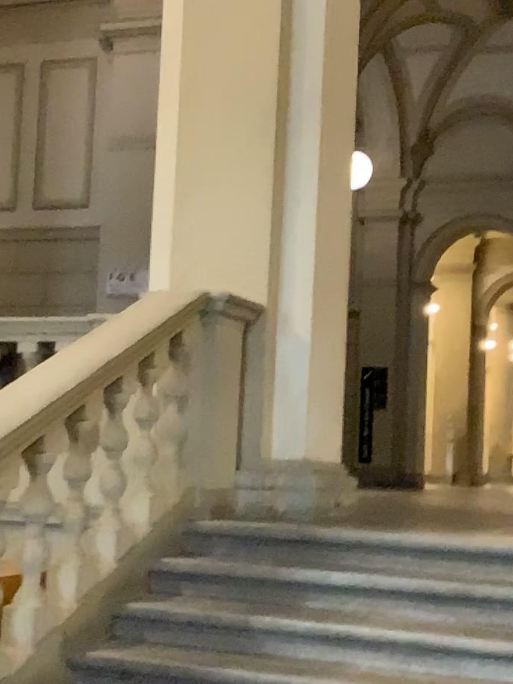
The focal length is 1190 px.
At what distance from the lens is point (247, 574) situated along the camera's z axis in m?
4.86

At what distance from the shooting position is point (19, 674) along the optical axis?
413cm

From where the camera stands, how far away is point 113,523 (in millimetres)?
4775

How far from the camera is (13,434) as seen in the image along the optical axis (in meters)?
4.06

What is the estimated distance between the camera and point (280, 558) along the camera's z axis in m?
4.98
